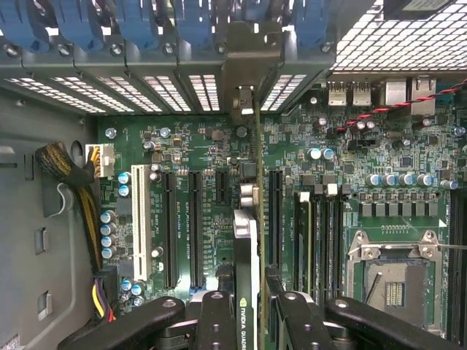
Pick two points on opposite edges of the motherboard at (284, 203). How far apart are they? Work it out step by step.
Physical size ≈ 27.5 cm
Edge pixels: (100, 190), (450, 216)
Apparent size = √((450 - 100)² + (216 - 190)²) = 351 px
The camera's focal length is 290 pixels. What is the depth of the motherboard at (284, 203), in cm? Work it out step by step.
Depth = focal length · physical size / apparent size = 290 · 27.5 / 351 = 22.7 cm
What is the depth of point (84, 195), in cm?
19.7
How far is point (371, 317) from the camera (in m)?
0.088
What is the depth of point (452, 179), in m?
0.223
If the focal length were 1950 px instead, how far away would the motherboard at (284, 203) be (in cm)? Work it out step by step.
Depth = focal length · physical size / apparent size = 1950 · 27.5 / 351 = 152.8 cm
